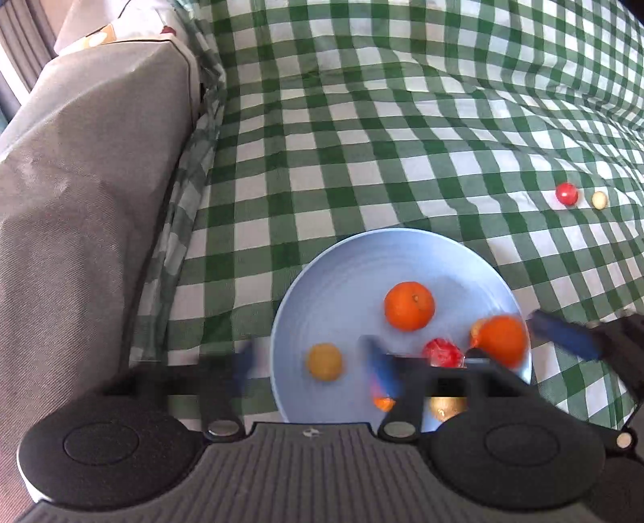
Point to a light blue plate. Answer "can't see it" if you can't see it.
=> (346, 278)
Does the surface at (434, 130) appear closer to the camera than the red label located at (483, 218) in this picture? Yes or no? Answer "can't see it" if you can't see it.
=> can't see it
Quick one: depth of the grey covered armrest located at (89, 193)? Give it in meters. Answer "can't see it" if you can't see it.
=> It's roughly 0.164 m from the lens.
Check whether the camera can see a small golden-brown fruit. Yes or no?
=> Yes.
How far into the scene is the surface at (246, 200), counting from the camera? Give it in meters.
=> Maybe 0.288 m.
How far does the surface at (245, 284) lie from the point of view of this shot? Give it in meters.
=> 0.245 m.
